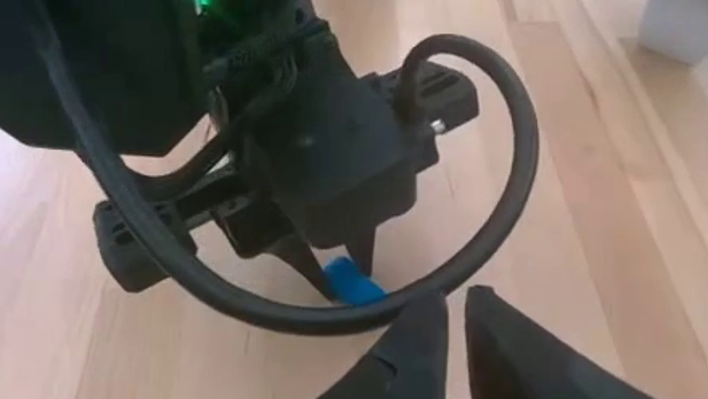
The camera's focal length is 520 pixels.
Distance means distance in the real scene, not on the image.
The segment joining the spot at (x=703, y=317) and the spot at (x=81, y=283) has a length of 35.6 cm.
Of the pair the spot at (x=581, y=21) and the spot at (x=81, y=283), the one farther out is the spot at (x=581, y=21).
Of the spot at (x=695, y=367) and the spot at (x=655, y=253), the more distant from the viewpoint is the spot at (x=655, y=253).
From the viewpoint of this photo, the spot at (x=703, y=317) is 27.3 cm away.
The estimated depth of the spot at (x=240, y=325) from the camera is 28.8 cm.
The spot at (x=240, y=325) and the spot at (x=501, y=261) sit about 15.4 cm from each other.
